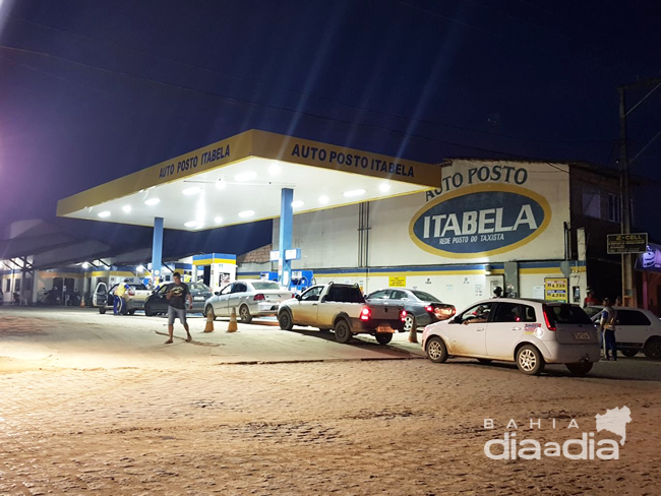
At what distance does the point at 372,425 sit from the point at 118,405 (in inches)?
130

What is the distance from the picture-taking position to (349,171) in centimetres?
2314

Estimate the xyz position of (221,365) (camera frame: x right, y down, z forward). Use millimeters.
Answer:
(-2162, 2323, 11836)

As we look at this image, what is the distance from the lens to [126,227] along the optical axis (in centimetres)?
5569

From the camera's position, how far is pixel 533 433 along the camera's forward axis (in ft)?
21.8

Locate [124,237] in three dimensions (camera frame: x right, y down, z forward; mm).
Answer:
(-18895, -980, 54906)

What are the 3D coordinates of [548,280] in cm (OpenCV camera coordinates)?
(921, 135, 2527)

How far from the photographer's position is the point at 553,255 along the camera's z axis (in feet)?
83.3

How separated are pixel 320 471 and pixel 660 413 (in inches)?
217

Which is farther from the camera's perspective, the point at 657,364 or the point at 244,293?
the point at 244,293

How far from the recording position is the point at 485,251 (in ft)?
91.9

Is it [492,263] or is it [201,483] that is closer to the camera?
[201,483]

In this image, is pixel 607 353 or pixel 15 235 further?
pixel 15 235

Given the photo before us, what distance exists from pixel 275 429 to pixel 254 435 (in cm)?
35

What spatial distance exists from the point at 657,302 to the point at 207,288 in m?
20.9

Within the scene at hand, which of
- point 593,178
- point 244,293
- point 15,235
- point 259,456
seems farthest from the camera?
point 15,235

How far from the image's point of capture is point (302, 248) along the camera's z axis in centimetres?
3894

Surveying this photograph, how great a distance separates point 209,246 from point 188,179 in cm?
2679

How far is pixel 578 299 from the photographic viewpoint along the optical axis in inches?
958

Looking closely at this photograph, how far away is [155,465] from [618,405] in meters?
6.75

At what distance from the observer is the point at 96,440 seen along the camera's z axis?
5816 millimetres

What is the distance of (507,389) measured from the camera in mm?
9820

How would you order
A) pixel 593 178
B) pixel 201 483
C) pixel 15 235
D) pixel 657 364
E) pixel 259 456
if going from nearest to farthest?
1. pixel 201 483
2. pixel 259 456
3. pixel 657 364
4. pixel 593 178
5. pixel 15 235
